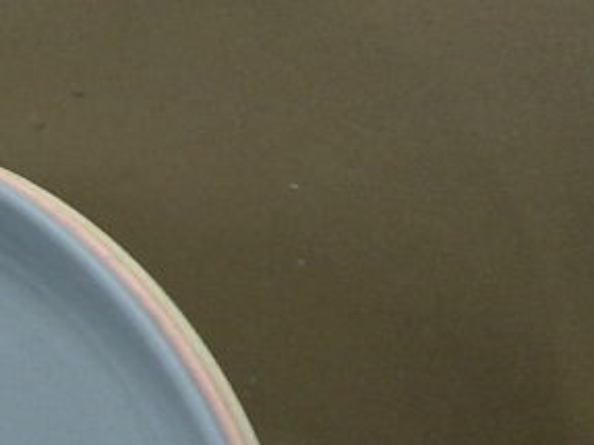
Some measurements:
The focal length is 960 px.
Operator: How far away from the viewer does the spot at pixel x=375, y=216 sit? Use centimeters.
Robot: The spot at pixel x=375, y=216 sits about 21.4 centimeters away.
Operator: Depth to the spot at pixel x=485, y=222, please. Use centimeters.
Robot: I'd estimate 21.0 centimeters.
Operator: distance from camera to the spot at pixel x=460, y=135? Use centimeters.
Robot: About 21.1 centimeters from the camera.
